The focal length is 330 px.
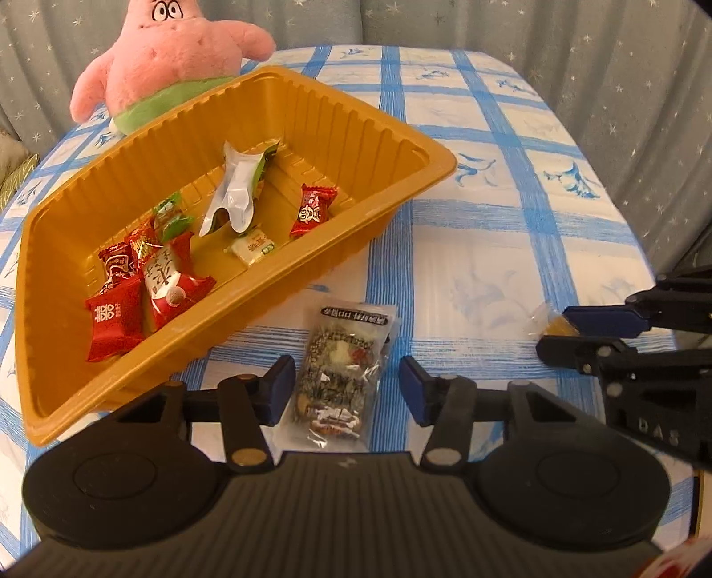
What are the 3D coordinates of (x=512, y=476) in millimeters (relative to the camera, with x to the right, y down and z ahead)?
(32, 37, 50)

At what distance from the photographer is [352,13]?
436mm

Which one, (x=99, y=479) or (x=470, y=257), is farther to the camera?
(x=470, y=257)

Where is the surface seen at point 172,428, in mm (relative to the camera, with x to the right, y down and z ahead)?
(-42, 36, 67)

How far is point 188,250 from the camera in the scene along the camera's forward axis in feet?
0.68

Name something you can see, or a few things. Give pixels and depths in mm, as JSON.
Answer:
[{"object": "orange tray", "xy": [413, 177], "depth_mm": 161}, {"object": "pink starfish plush", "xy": [174, 53], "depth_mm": 237}]

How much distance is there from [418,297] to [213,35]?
0.34m

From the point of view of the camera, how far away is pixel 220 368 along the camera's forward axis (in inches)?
6.98

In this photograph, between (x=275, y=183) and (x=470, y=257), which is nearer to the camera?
(x=470, y=257)

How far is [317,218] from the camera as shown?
21.5cm

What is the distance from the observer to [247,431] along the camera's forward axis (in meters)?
0.07

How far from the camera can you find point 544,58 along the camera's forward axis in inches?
19.39

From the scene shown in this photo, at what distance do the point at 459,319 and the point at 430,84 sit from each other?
0.33 m

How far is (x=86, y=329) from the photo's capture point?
7.30 inches

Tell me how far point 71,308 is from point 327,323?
19.5cm

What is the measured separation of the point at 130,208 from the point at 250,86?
153 mm

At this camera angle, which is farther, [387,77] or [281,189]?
[387,77]

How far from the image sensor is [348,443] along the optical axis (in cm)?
13.9
